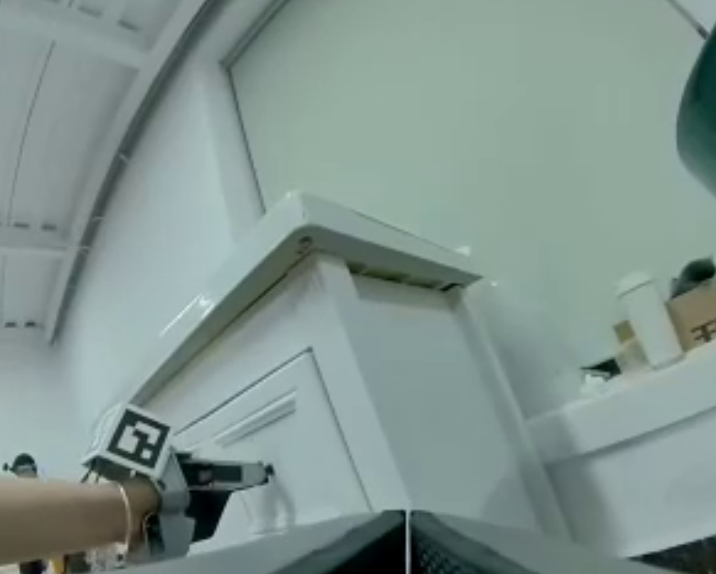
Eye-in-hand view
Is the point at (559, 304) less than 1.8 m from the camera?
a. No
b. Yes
b
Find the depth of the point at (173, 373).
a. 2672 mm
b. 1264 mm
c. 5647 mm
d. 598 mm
d
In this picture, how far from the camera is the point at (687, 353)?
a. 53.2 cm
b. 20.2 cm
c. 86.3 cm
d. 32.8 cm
a
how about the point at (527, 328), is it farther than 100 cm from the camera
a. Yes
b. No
b
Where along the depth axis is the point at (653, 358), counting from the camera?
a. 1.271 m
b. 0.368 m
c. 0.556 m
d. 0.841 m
c
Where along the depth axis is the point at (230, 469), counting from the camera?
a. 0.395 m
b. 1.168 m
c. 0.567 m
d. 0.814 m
a
